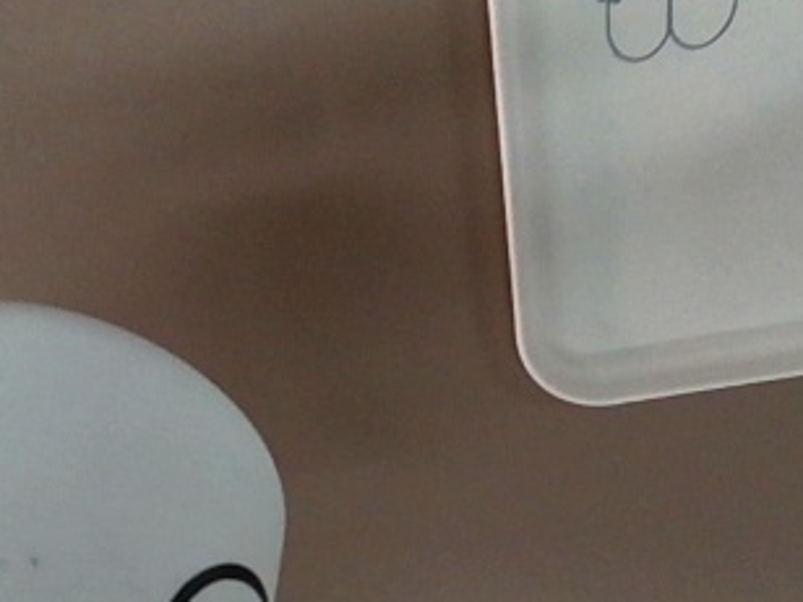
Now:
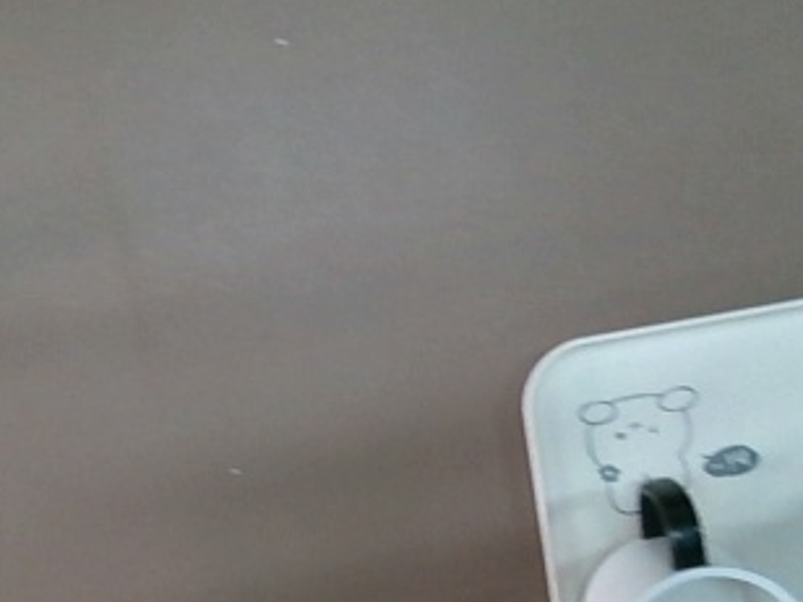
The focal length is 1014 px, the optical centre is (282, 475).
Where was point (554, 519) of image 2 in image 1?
[513, 73]
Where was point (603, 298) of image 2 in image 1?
out of view
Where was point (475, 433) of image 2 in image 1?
out of view
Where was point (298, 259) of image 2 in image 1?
out of view
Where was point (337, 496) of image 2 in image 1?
[163, 32]
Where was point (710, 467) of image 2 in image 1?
out of view
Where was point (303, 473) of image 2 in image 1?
out of view
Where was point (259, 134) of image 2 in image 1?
out of view
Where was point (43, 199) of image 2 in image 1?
out of view
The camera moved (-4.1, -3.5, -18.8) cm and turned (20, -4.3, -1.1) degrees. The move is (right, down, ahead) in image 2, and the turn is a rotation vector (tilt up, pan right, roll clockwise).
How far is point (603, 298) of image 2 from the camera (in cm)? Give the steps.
Same point in image 1: out of view, so can't triangulate
Estimated depth ≈ 51.6 cm
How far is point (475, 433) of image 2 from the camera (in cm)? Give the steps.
Same point in image 1: out of view, so can't triangulate
Estimated depth ≈ 53.4 cm
